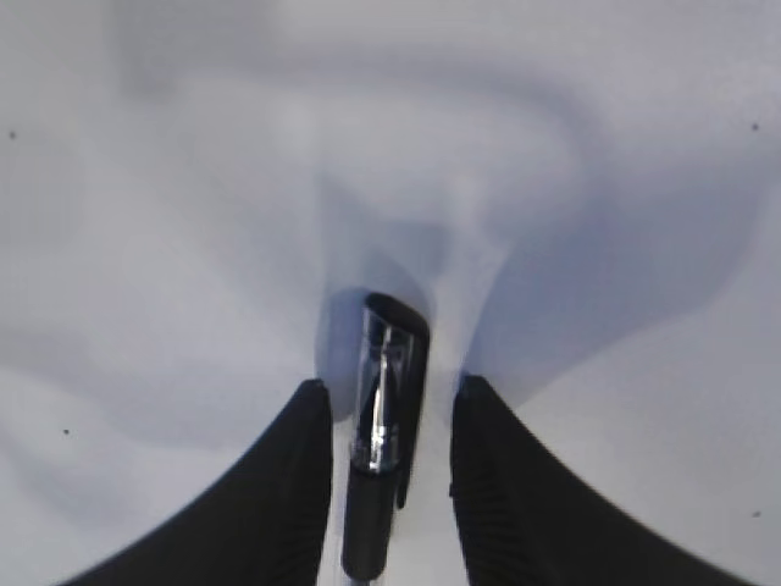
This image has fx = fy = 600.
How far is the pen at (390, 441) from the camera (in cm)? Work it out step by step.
True size: about 1.3 cm
Edge pixels: (353, 438), (415, 444)
Apparent size = sqrt((415 - 353)^2 + (444 - 438)^2) = 62 px
Distance = focal length * true size / apparent size = 600 * 1.3 / 62 = 12.6 cm
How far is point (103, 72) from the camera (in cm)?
10.3
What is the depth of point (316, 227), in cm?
11.0
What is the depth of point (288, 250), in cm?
11.2
